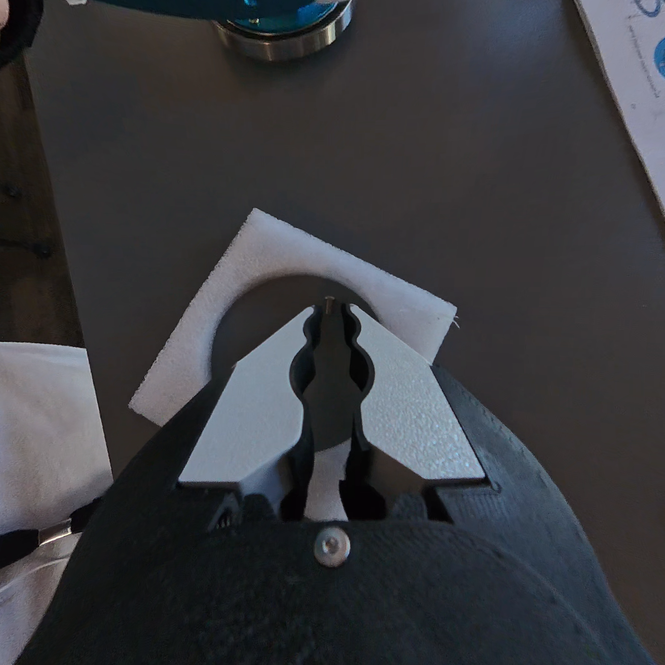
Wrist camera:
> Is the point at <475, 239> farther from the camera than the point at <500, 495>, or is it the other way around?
The point at <475, 239>
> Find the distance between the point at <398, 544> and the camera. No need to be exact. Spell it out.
Five centimetres
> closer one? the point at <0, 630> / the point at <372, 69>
The point at <0, 630>
